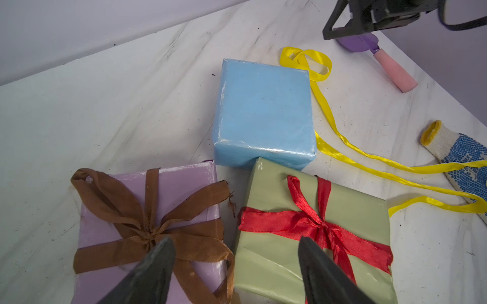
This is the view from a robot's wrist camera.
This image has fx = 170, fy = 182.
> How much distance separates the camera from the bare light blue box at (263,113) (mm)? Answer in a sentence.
The distance from the camera to the bare light blue box at (263,113) is 226 millimeters.
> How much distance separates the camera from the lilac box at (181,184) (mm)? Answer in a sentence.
The distance from the camera to the lilac box at (181,184) is 186 millimeters.
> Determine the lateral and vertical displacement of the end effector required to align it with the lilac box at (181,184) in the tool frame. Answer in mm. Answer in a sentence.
Aligning the claw with the lilac box at (181,184) in the gripper's frame takes 63 millimeters left and 27 millimeters down.
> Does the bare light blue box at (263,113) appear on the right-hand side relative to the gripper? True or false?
True
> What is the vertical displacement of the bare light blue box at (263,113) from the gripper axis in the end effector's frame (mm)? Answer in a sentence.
In the gripper's frame, the bare light blue box at (263,113) sits relative to its pointing line, up or down, at 26 millimeters up.
